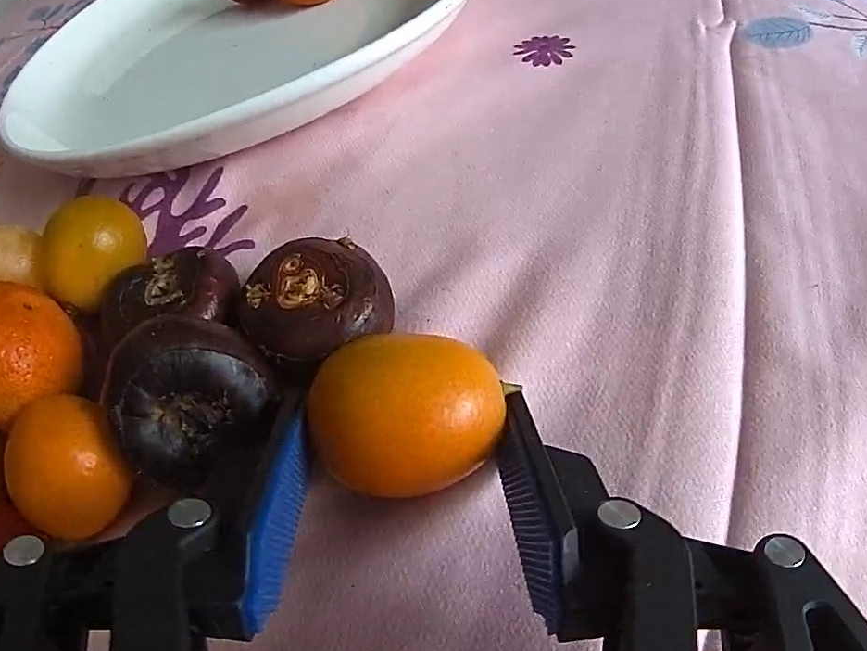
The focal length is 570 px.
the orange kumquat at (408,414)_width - 4.0 cm
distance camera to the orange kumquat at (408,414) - 10.4 cm
